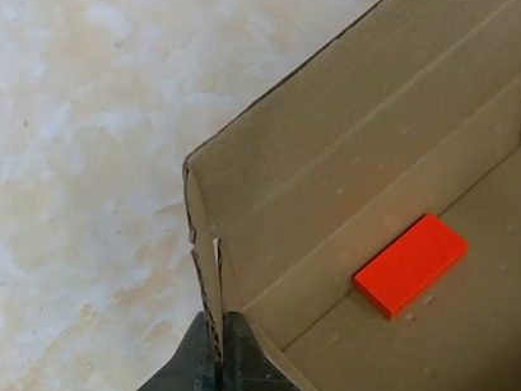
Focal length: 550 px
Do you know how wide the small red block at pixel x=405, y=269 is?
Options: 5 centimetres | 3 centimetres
3 centimetres
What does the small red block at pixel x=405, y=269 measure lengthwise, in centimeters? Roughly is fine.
5 centimetres
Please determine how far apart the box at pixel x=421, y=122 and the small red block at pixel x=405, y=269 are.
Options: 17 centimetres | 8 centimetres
8 centimetres
